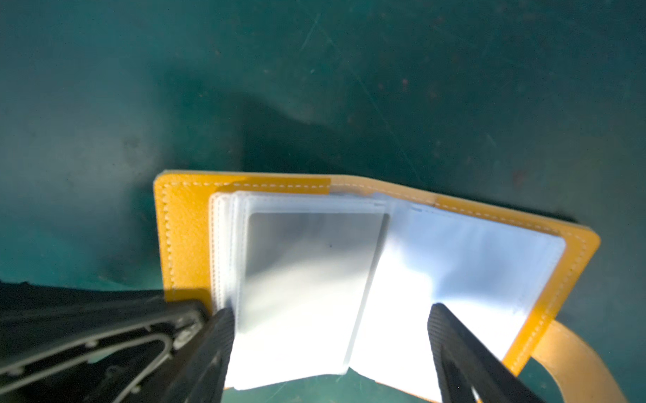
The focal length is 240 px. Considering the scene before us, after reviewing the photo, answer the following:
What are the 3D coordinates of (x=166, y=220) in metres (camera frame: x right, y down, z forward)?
(-0.054, 0.006, 0.082)

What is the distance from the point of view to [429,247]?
0.318 feet

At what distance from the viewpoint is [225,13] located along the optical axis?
0.08 meters

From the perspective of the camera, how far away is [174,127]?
106mm

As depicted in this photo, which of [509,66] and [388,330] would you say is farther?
[388,330]

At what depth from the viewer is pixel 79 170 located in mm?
126

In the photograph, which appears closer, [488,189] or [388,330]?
[488,189]

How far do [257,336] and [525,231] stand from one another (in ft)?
0.37

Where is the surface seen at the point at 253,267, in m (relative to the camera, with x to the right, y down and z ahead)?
(-0.027, 0.023, 0.093)

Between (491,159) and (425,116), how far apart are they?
0.03 metres

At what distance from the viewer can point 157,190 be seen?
78 mm

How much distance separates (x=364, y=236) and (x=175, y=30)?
0.11 metres

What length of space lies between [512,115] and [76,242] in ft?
0.77

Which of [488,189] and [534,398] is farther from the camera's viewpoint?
[488,189]

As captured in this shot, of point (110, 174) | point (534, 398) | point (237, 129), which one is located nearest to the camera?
point (534, 398)

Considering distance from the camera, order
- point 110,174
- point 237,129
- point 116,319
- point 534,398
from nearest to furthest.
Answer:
point 534,398
point 116,319
point 237,129
point 110,174

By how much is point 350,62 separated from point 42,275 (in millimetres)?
239

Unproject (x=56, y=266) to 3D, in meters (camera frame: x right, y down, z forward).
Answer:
(-0.177, 0.040, 0.161)

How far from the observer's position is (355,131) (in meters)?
0.09

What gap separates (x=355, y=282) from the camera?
4.16 inches

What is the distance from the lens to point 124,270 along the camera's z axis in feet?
0.49

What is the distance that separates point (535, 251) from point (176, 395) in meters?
0.12

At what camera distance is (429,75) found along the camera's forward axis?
80mm
